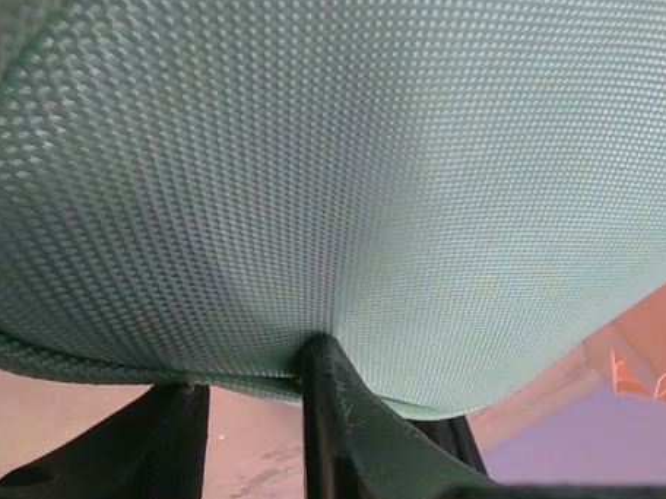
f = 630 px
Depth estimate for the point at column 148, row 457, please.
I'd say 77 mm.
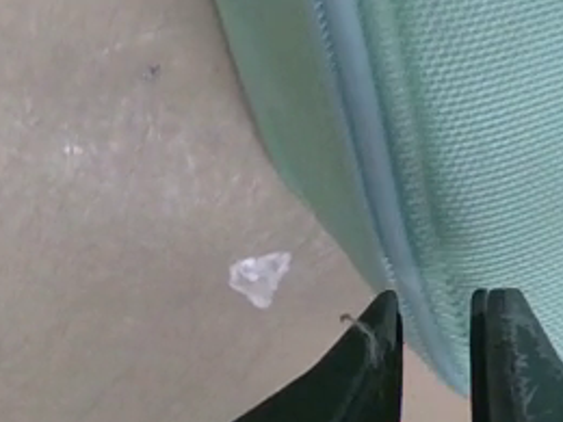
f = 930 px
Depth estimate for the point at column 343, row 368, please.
I'd say 112 mm.
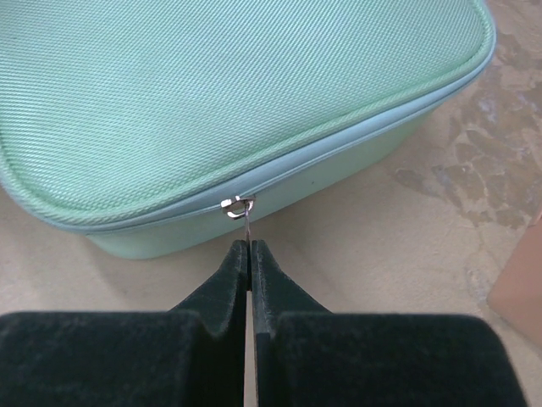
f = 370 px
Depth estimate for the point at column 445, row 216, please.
I'd say 244 mm.
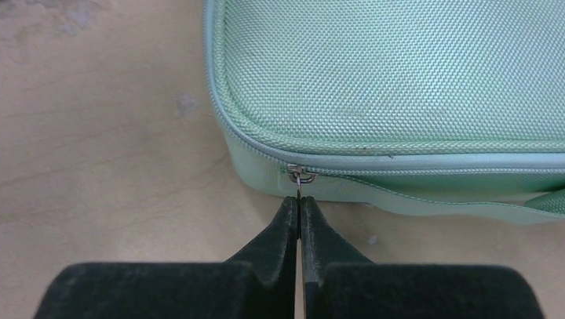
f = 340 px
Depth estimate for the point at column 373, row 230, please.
I'd say 208 mm.
